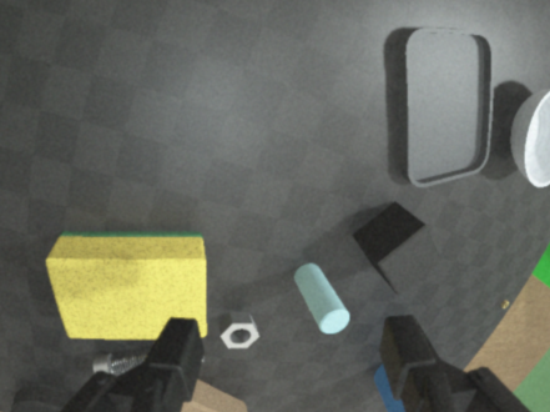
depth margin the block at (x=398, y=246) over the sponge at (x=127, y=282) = 32 millimetres
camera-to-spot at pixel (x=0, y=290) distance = 189 millimetres
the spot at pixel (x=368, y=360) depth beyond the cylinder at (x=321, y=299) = 111 millimetres
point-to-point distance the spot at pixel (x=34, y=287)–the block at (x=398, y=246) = 254 millimetres
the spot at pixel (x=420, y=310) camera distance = 307 millimetres
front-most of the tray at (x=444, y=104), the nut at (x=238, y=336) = the tray
